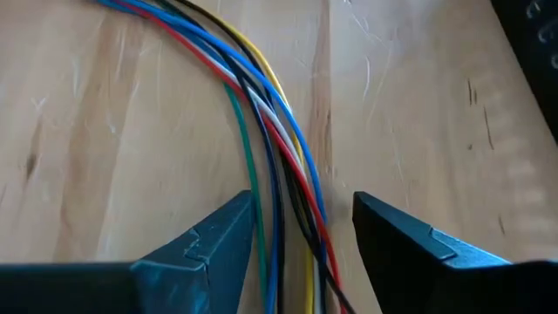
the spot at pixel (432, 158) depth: 0.114 metres
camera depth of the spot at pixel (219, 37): 0.121 metres
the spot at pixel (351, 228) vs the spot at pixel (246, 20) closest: The spot at pixel (351, 228)
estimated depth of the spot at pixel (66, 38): 0.115 metres
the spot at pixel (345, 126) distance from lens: 0.115 metres
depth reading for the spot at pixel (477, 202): 0.111 metres
